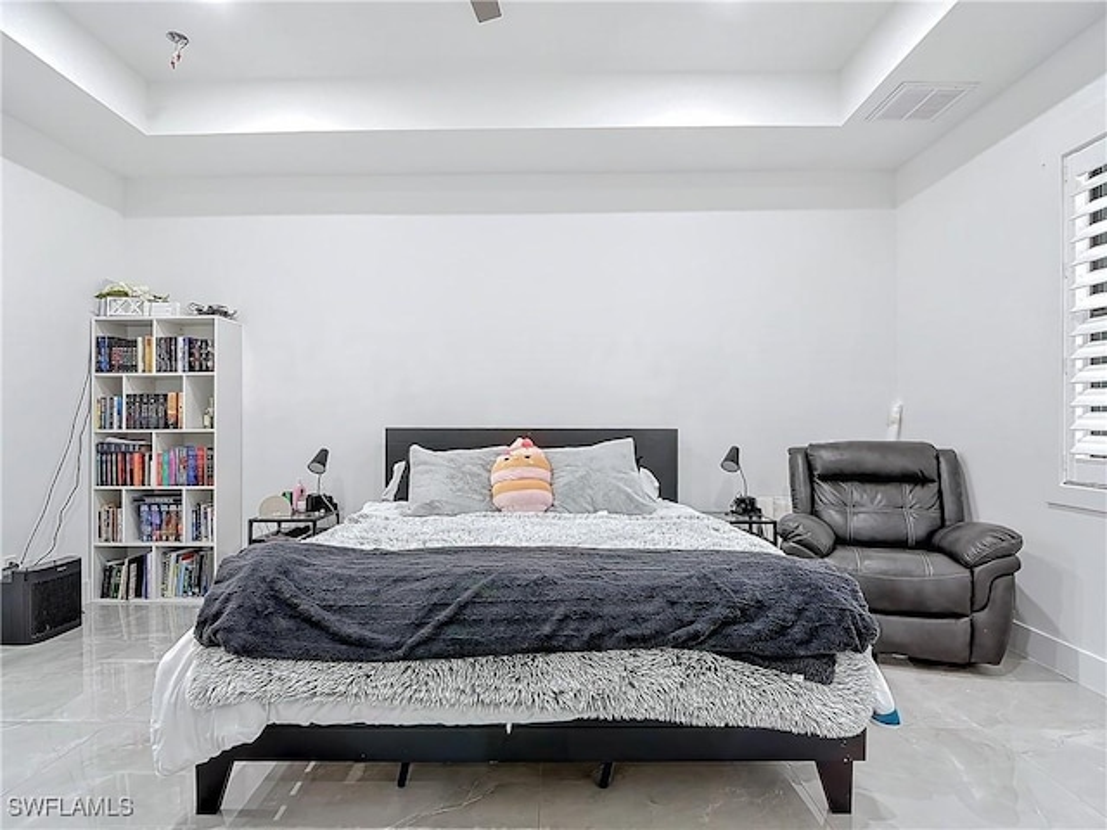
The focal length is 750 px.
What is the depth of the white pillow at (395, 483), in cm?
440.6
